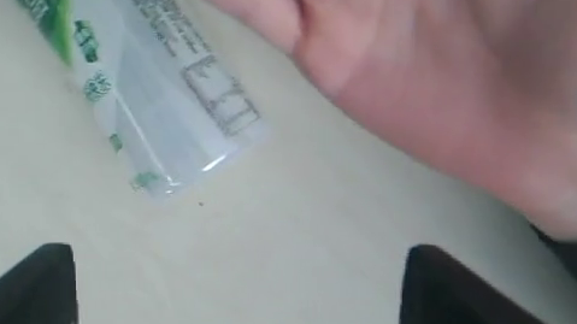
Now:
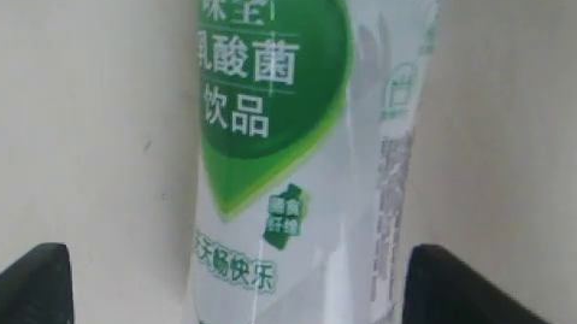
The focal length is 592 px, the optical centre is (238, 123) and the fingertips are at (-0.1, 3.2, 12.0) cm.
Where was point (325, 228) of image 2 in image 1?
[109, 31]
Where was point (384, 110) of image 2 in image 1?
out of view
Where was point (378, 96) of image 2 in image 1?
out of view
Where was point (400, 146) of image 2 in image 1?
out of view
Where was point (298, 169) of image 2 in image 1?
[71, 11]
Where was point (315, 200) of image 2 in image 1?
[92, 20]
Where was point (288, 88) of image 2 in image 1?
out of view
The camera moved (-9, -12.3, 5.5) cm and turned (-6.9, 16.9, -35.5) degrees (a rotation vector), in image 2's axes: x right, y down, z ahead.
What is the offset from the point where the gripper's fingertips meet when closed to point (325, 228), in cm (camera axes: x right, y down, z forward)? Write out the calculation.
Same point in image 1: (109, 31)
Lens distortion: small
Corrected for the turn = (109, 31) rotated by (6.9, -16.9, 35.5) degrees = (27, -176)
Shift in y = -176 - 228 = -404 px
Pixels from centre = -176 - 123 = -299 px
Depth = (focal length × move down - pixels from centre × move ahead) / shift = (592 × (-12.3) - (-299) × 5.5) / (-404) = (-7281.6 - (-1644.5)) / (-404) = -5637.1 / (-404) = 14.0 cm
Right of the camera = (x - centre x) × depth / focal length = (325 - 238) × 14.0 / 592 = 2.1 cm
Down from the camera = (y - centre y) × depth / focal length = (228 - 123) × 14.0 / 592 = 2.5 cm
Offset = (right, down, depth) - fingertips = (2.1, 2.5, 14.0) - (-0.1, 3.2, 12.0) = (2.2, -0.7, 2.0) cm
Between the fingers? no
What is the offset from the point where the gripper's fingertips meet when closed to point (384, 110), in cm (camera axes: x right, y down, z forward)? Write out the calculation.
Same point in image 1: out of view, so can't triangulate
Estimated depth ≈ 13.7 cm
Right of the camera = (x - centre x) × depth / focal length = (384 - 238) × 13.7 / 592 = 3.4 cm
Down from the camera = (y - centre y) × depth / focal length = (110 - 123) × 13.7 / 592 = -0.3 cm
Offset = (right, down, depth) - fingertips = (3.4, -0.3, 13.7) - (-0.1, 3.2, 12.0) = (3.5, -3.5, 1.7) cm
Between the fingers? no
